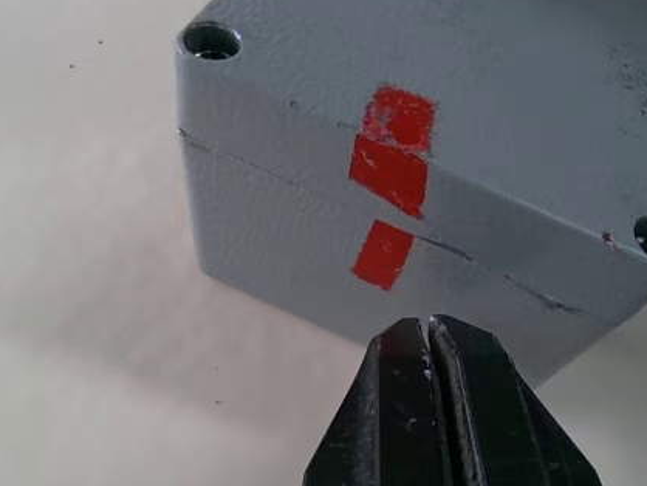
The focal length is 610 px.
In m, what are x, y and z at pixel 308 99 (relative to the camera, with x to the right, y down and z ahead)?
(-0.002, -0.020, 0.087)

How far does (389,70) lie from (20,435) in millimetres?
91

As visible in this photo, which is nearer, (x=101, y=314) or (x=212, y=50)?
(x=212, y=50)

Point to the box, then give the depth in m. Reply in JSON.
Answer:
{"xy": [398, 249], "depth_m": 0.099}

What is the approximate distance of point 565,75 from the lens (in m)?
0.10

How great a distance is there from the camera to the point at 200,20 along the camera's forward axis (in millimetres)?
92

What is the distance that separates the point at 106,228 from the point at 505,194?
0.09 meters

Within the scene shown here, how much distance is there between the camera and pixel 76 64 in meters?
0.16

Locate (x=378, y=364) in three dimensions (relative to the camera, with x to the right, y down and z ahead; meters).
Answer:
(0.008, 0.017, 0.082)

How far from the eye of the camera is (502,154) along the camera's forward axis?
0.09 meters

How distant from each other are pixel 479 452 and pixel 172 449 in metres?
0.07

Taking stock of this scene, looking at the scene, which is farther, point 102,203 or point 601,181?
point 102,203

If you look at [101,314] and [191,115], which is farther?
[101,314]

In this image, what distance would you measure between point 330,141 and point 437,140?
15 mm

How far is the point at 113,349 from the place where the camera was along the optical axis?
12.3 centimetres

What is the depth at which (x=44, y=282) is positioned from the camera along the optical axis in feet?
0.42

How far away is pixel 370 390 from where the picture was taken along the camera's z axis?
3.05 inches

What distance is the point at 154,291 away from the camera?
0.13 meters
